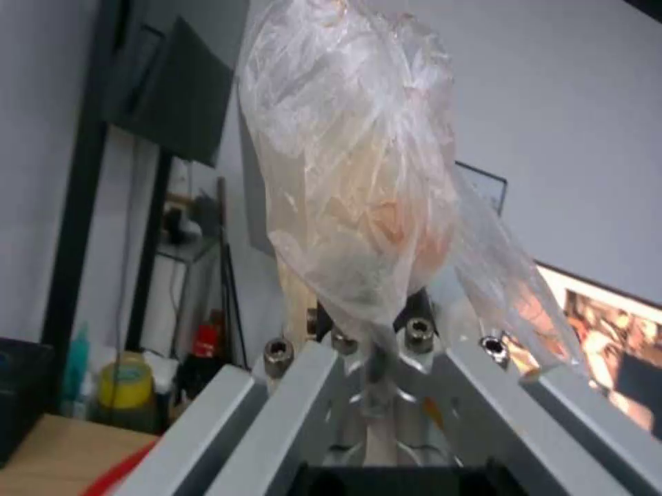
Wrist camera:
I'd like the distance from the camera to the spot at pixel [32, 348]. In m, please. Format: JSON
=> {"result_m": 0.57}
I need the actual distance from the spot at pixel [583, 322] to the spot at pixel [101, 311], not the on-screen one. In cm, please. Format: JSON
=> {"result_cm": 158}
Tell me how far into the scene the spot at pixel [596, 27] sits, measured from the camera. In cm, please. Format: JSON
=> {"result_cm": 292}
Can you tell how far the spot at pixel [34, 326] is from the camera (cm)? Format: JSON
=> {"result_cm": 76}
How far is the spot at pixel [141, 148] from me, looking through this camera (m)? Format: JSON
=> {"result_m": 1.17}
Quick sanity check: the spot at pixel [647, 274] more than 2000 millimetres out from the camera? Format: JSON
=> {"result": true}
